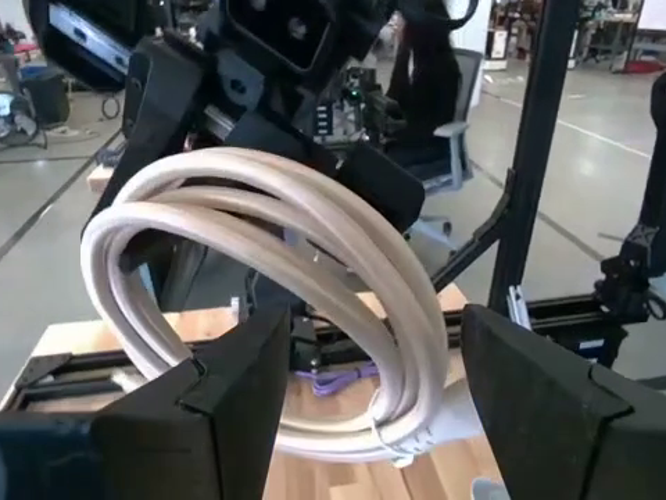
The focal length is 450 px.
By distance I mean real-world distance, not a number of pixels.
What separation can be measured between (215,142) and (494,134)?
194.10 inches

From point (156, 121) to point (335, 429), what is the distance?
0.450 ft

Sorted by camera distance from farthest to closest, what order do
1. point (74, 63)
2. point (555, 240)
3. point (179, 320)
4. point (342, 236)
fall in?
1. point (555, 240)
2. point (179, 320)
3. point (74, 63)
4. point (342, 236)

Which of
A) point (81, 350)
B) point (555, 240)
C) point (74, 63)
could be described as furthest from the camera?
point (555, 240)

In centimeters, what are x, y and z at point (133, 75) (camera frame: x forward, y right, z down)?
(18.4, -8.1, -7.1)

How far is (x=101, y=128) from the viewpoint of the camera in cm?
519.7

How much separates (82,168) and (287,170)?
4926 mm

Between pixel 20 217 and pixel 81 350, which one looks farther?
pixel 20 217

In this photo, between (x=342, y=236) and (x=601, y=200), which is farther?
(x=601, y=200)

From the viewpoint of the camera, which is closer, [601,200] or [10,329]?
[10,329]

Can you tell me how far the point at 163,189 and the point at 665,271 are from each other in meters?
0.84

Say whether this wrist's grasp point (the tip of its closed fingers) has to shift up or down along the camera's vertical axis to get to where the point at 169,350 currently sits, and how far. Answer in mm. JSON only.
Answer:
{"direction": "down", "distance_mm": 21}

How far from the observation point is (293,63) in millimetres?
184

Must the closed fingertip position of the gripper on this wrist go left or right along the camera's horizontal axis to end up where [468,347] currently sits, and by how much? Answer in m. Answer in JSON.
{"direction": "right", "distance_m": 0.019}

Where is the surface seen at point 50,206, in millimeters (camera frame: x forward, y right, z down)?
(3522, -2209, -342)

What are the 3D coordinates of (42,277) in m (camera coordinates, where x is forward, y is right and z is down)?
(2.615, -1.691, 0.158)

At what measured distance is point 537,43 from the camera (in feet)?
1.72

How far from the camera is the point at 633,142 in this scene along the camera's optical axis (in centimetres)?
434.1

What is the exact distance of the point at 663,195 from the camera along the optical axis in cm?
65.8

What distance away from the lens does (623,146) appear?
13.979 feet

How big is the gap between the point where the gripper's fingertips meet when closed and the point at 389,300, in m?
0.02

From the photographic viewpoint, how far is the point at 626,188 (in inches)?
136.09

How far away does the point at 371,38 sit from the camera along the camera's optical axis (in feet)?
0.57

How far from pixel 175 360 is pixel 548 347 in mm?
146

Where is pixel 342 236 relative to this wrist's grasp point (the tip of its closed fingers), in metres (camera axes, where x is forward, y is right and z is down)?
(0.012, -0.009, -0.024)

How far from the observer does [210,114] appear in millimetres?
199

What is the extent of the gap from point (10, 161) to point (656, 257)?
538.0 centimetres
